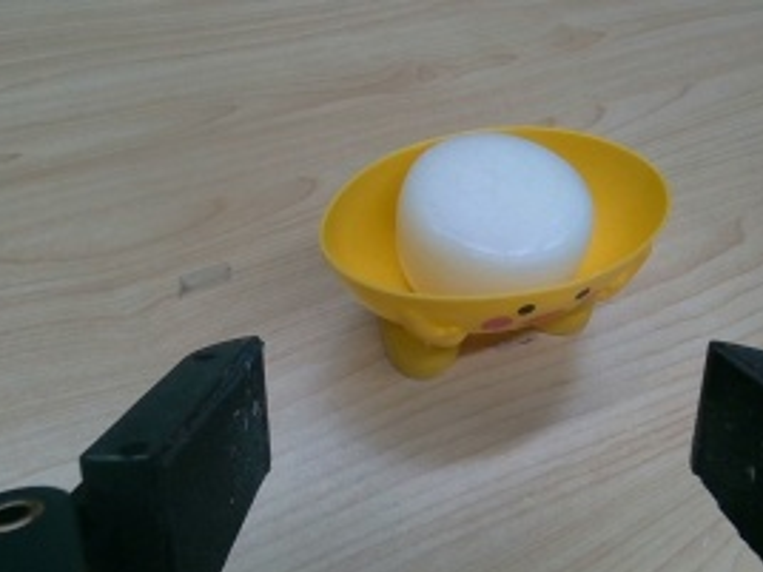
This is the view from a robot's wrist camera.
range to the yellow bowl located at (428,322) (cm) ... 19.5
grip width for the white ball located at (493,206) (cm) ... 6.3
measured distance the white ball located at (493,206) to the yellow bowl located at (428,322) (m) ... 0.042
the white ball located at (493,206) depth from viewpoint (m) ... 0.194
